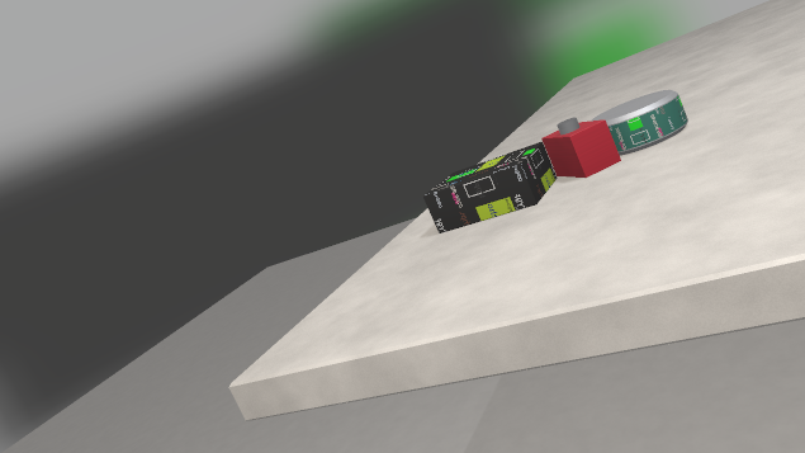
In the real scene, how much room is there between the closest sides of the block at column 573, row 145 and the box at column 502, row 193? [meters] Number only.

0.005

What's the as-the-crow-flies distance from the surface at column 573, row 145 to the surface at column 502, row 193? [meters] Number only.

0.075

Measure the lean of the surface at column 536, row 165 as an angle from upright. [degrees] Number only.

0

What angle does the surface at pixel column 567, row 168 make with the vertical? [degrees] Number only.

0

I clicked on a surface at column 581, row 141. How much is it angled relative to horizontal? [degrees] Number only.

90

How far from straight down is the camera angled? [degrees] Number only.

80

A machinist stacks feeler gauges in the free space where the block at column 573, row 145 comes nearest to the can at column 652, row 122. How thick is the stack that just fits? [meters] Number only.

0.004

